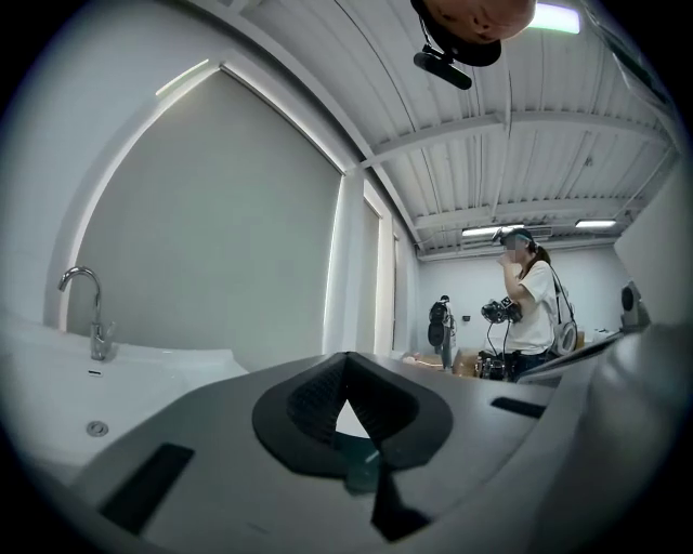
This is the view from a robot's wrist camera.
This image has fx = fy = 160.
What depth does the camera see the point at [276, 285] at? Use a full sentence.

Judging by eye, the point at [276, 285] is 0.99 m from the camera.

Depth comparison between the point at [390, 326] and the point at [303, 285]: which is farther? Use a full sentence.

Of the point at [390, 326] and the point at [303, 285], the one sitting further away is the point at [390, 326].

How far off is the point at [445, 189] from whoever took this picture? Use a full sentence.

In camera coordinates, the point at [445, 189] has a depth of 2.11 m.

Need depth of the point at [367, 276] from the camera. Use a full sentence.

Measured from the camera, the point at [367, 276] is 1.98 m away.

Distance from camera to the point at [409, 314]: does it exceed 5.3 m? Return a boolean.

False

